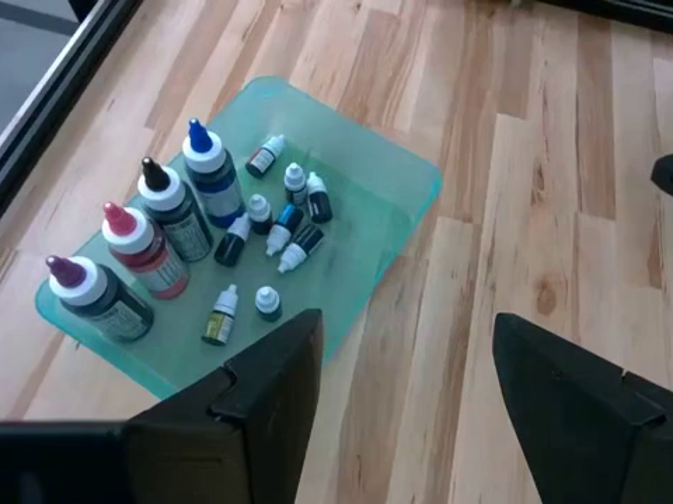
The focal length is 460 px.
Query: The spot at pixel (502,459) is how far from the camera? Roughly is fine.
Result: ~33cm
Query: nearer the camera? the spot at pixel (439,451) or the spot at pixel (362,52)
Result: The spot at pixel (439,451)
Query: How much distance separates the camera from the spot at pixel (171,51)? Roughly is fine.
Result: ~50cm
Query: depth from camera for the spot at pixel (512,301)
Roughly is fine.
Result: ~39cm
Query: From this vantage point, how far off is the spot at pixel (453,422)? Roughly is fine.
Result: ~34cm
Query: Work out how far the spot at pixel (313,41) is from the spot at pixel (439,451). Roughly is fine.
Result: ~44cm
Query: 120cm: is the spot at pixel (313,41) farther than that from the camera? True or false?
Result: False
